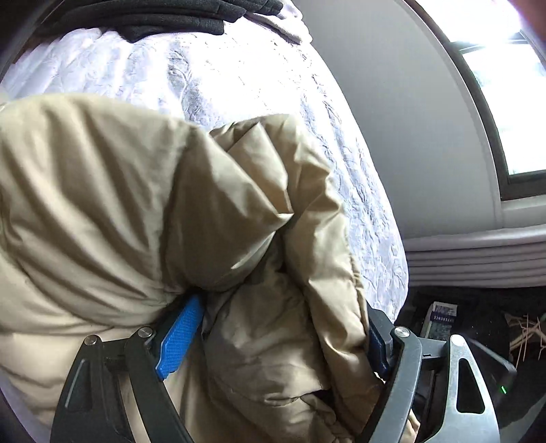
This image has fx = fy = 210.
Now find how far the surface at (173, 340) is from the surface at (339, 277). Report lengths in centimeters. Roughly is fine. 7
Judging from the image, how far is the surface at (269, 313) from the surface at (346, 384)? Report lengths in centimeters. Roughly is fine. 4
Which has more distance from the camera: the surface at (442, 153) or the surface at (346, 384)? surface at (442, 153)
Estimate the camera's range to the surface at (339, 277). Report lengths in centimeters. Roughly is fine. 8
What's the 3D distance the surface at (442, 153) to the surface at (448, 191)? Report lengths in centimeters. Roughly is fine. 18
How much distance separates the camera from the surface at (173, 340)? Report lengths in centimeters. Roughly is fine. 7
